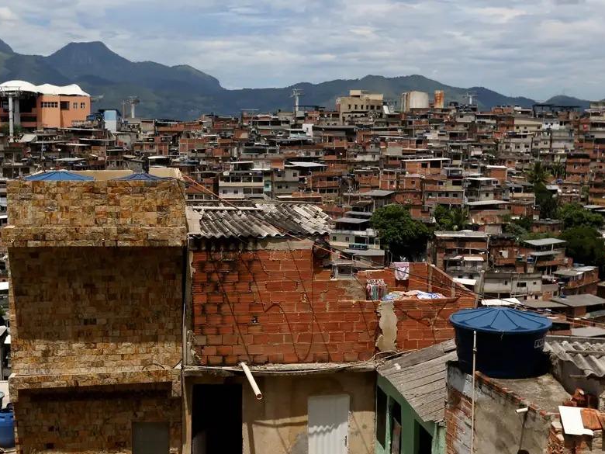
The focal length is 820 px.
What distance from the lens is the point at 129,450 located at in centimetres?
923

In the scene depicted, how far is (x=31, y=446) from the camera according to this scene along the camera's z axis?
8.99 metres

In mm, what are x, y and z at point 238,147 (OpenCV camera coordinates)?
(-5799, -7239, 74468)

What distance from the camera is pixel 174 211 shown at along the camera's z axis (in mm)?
8936

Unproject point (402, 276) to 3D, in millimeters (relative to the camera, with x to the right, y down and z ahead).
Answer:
(1478, 733, 12294)

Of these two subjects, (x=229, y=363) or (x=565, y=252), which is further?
(x=565, y=252)

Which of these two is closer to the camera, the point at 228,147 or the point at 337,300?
the point at 337,300

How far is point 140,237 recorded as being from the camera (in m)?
8.76

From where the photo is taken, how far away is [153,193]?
8.91 metres

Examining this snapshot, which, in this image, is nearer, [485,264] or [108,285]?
[108,285]

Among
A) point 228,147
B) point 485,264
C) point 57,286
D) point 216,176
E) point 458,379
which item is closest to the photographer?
point 458,379

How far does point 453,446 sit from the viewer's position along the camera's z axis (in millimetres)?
7260

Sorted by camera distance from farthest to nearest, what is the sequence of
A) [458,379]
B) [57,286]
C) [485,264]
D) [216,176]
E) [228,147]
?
[228,147], [216,176], [485,264], [57,286], [458,379]

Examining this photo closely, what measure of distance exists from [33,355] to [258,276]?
2.63 m

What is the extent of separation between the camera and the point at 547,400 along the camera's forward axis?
6639 millimetres

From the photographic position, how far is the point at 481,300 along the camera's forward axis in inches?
427

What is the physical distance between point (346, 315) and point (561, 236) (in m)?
47.5

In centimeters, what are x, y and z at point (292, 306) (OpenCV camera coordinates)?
(-11, 91, 954)

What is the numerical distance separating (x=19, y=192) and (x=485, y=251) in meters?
40.8

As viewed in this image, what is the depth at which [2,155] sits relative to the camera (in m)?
69.8

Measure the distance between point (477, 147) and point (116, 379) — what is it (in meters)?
73.7

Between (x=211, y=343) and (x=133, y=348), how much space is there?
91 centimetres

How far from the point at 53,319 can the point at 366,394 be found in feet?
12.2
